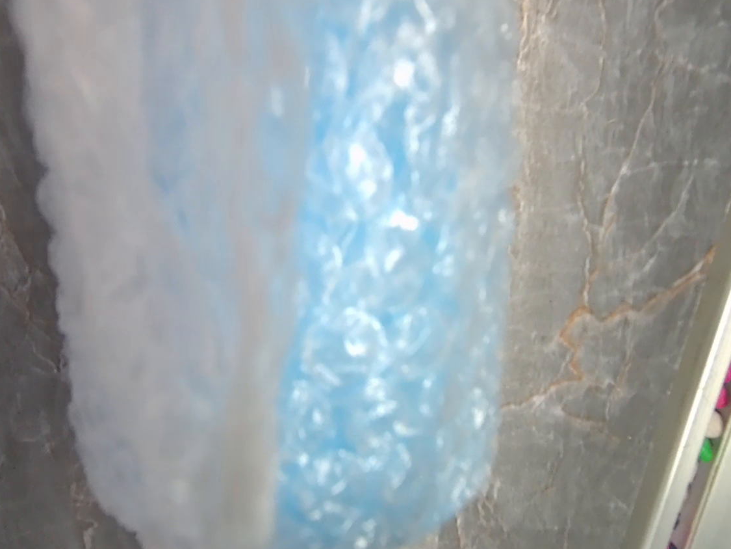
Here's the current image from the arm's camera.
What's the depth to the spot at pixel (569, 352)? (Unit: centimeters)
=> Approximately 16 cm.
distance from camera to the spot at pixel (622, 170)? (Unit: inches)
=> Approximately 6 in.
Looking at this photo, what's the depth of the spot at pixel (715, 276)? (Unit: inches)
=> Approximately 7 in.
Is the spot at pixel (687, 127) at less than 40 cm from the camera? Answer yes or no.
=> Yes.
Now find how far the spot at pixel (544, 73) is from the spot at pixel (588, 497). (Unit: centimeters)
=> Approximately 14 cm.
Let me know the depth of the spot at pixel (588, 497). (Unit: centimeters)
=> Approximately 18 cm.
